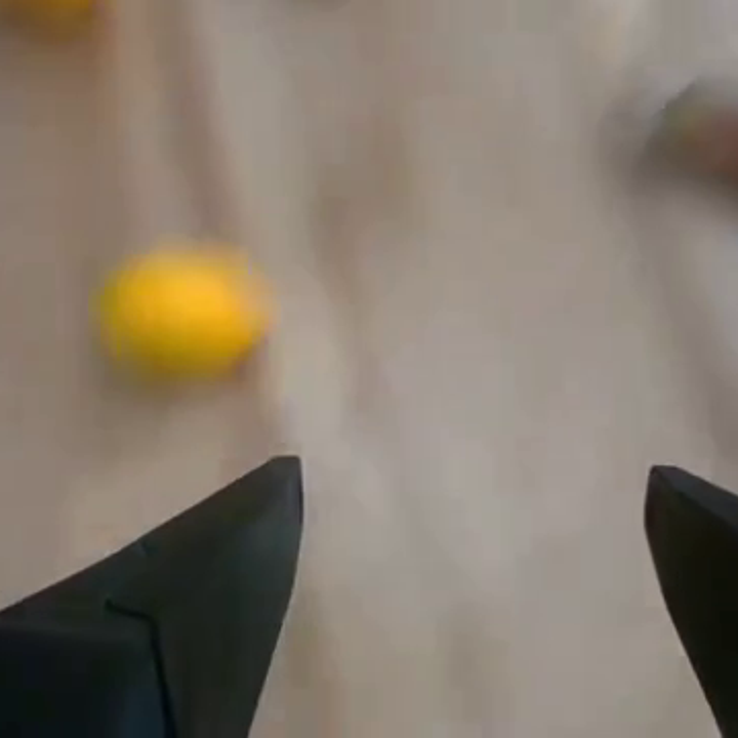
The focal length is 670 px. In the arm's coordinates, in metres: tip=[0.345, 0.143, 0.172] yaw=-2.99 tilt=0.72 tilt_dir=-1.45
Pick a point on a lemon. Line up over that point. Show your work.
Lemon: pixel (185, 314)
Where the gripper would land: (430, 570)
Error right in the image ~ -0.100 m
Error up in the image ~ 0.093 m
Image right, in the arm's axes = (cos(yaw), sin(yaw)) = (cos(-2.99), sin(-2.99)) = (-0.989, -0.151)
Image up, in the arm's axes = (-sin(yaw), cos(yaw)) = (0.151, -0.989)
Move = error right * image right + error up * image up = -0.100 * (-0.989, -0.151) + 0.093 * (0.151, -0.989) = (0.113, -0.077) m
New position = tip + move = (0.345, 0.143) + (0.113, -0.077) = (0.458, 0.066) m
Length of the move = sqrt(0.113**2 + (-0.077)**2) = 0.137 m
Lined up before moving (within 0.02 m)? 0.137 >= 0.02, so no
